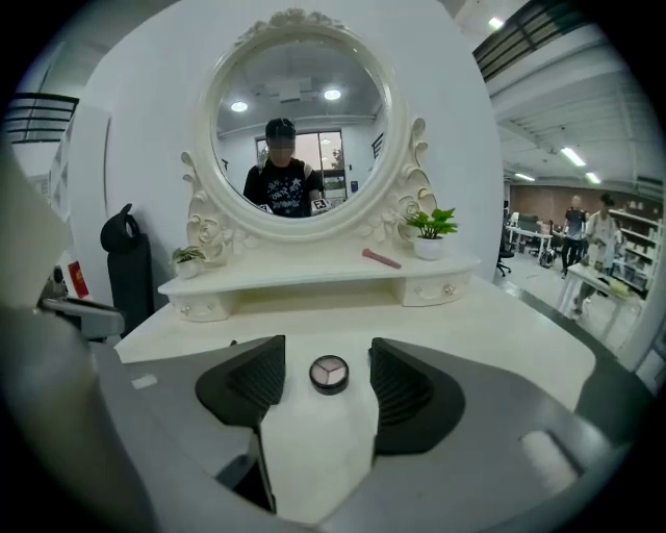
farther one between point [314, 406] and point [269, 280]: Point [269, 280].
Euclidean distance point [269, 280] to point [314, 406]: 207 mm.
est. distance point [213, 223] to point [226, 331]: 257 mm.
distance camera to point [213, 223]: 331 mm.
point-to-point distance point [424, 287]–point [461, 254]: 137 mm.
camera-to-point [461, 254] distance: 298 mm.
